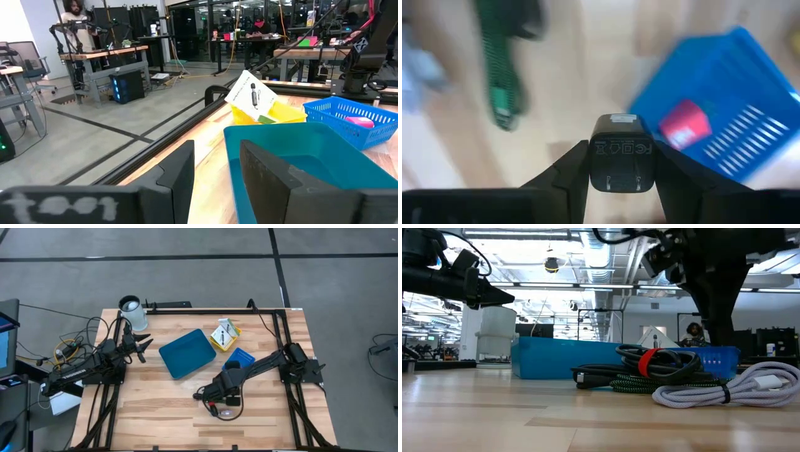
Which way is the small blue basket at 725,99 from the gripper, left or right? Looks like right.
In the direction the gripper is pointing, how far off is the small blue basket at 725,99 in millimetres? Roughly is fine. 116 mm along the approach axis.
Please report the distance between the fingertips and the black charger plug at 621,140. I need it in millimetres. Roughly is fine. About 23 mm from the black charger plug at 621,140.
